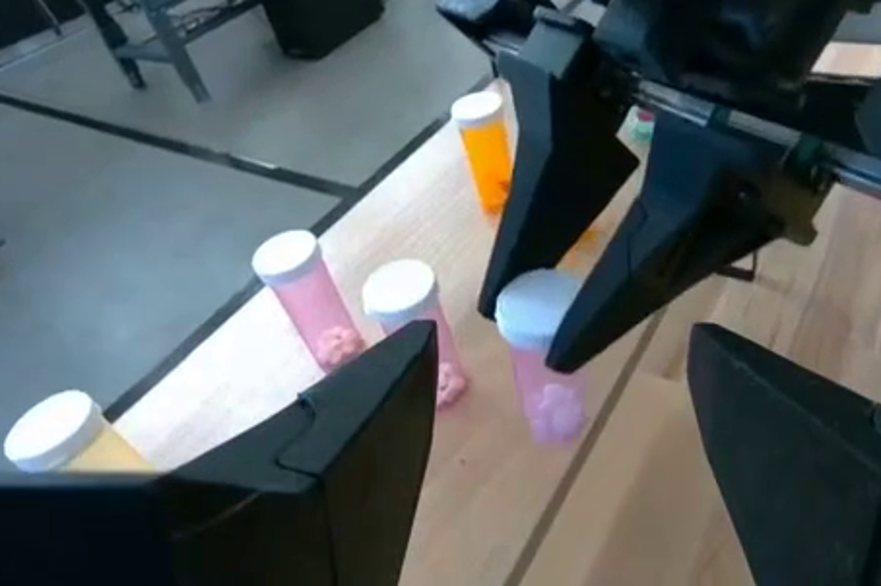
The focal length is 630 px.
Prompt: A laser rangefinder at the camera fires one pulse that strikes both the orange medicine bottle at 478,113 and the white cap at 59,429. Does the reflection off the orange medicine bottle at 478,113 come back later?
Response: Yes

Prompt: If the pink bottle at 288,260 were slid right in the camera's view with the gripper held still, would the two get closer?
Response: Yes

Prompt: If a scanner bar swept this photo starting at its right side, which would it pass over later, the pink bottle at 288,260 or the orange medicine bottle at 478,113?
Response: The pink bottle

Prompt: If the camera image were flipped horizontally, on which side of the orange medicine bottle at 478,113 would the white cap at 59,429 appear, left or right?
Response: Right

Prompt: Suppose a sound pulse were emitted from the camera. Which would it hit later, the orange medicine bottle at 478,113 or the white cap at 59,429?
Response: The orange medicine bottle

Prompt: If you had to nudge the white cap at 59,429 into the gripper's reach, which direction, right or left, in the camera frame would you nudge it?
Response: Right

